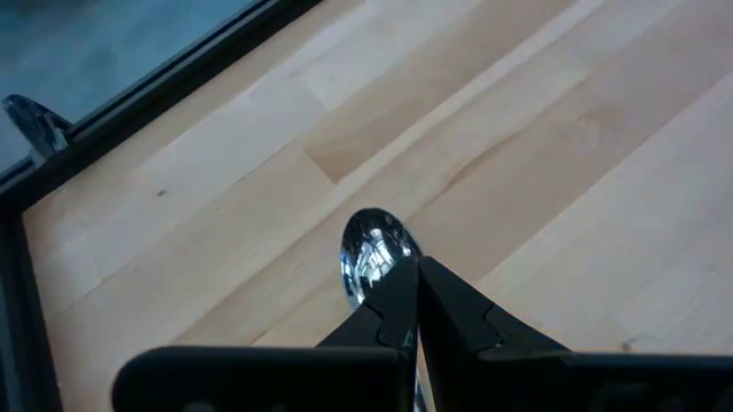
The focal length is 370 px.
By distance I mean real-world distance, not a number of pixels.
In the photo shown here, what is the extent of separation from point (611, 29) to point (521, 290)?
0.201 metres

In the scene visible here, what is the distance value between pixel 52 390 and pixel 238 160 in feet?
0.607

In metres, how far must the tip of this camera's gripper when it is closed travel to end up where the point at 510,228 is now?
0.124

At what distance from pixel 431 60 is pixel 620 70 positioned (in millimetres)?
127

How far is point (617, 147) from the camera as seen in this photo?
0.713 ft

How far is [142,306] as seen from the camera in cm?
24.3

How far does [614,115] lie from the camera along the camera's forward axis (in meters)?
0.227

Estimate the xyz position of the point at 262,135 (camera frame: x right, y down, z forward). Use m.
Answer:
(-0.083, -0.057, 0.287)

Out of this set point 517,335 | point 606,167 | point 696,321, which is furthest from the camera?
point 606,167

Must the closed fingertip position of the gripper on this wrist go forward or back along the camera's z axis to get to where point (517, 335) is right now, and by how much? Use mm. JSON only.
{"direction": "back", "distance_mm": 48}

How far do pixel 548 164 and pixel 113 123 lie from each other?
0.330m

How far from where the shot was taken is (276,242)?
0.800 ft

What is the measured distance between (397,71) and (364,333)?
260 millimetres

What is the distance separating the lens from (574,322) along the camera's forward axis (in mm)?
182

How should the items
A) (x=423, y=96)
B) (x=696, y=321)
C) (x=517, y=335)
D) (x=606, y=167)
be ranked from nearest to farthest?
(x=517, y=335) < (x=696, y=321) < (x=606, y=167) < (x=423, y=96)

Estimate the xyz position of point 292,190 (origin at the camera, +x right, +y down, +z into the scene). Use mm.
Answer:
(-54, -13, 259)

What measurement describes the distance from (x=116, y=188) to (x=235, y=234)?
123 millimetres

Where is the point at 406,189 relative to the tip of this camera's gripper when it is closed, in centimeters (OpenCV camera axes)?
(1.3, -3.2, 12.8)

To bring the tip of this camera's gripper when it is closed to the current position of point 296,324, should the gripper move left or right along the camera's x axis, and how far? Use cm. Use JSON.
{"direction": "left", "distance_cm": 5.3}

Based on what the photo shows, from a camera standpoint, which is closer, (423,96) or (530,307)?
(530,307)

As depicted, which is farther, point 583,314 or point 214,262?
point 214,262

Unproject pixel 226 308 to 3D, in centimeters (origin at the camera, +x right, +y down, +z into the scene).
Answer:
(-9.0, 6.2, 23.1)

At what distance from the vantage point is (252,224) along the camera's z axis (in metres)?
0.254

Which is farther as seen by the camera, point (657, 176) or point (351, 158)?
point (351, 158)

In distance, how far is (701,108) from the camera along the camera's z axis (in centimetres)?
21.4

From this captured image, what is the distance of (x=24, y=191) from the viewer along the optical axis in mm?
296

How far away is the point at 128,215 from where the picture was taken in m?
0.280
